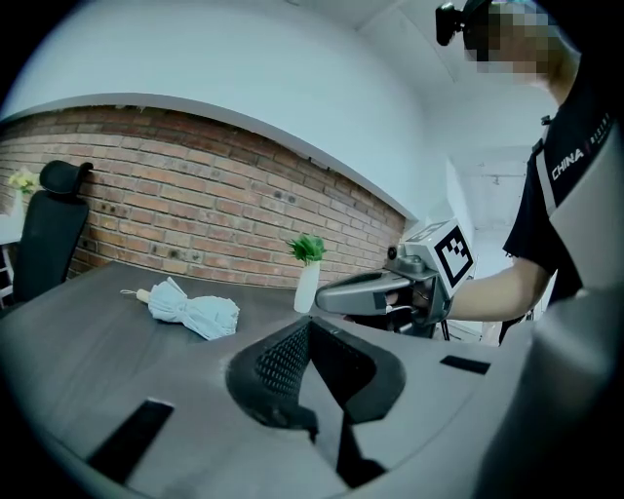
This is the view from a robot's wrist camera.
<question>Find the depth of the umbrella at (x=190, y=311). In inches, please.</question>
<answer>10.6</answer>
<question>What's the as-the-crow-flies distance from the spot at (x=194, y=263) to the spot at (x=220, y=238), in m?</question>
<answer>0.162</answer>
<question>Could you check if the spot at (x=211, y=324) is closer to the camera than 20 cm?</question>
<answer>Nope</answer>
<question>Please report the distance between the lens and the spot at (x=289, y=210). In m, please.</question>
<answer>0.711</answer>
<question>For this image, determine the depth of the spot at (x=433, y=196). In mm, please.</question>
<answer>1012</answer>
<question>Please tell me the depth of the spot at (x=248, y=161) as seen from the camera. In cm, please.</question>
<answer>57.9</answer>
